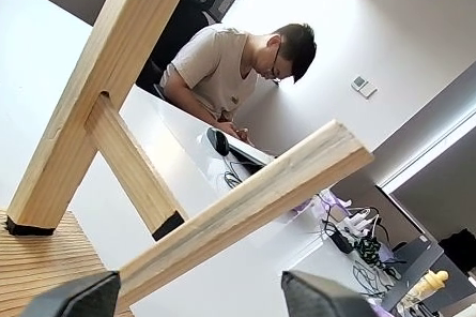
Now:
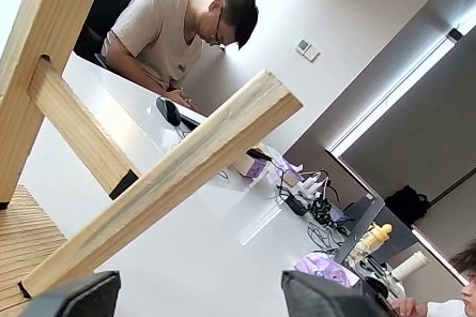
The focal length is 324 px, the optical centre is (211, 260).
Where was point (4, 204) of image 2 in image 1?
[51, 230]
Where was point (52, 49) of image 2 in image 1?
[113, 86]
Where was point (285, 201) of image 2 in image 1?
[330, 237]
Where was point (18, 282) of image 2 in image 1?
hidden
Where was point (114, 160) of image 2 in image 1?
[161, 199]
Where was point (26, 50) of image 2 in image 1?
[87, 87]
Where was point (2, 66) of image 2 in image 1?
[63, 100]
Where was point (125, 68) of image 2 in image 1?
[181, 98]
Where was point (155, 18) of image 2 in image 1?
[214, 53]
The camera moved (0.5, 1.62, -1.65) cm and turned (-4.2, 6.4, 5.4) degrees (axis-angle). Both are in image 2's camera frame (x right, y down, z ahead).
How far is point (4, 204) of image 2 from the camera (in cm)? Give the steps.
In image 1: (51, 230)
Lens distortion: small
With the camera's turn undone = (51, 230) rotated by (4.2, -6.4, -5.4) degrees = (-2, 221)
Disparity in y = 221 − 204 = 17 px
Pixels from centre = 221 − 260 = -39 px
Depth = (focal length × move down − pixels from centre × move ahead) ÷ disparity = (324 × 1.62 − (-39) × (-1.65)) ÷ 17 = (524.88 − 64.35) ÷ 17 = 460.53 ÷ 17 = 27.1 cm
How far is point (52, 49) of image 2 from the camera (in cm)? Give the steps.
In image 1: (113, 86)
Lens distortion: small
With the camera's turn undone = (113, 86) rotated by (4.2, -6.4, -5.4) degrees = (48, 58)
Disparity in y = 58 − 49 = 9 px, too small to triangulate
Estimated depth ≈ 22.2 cm
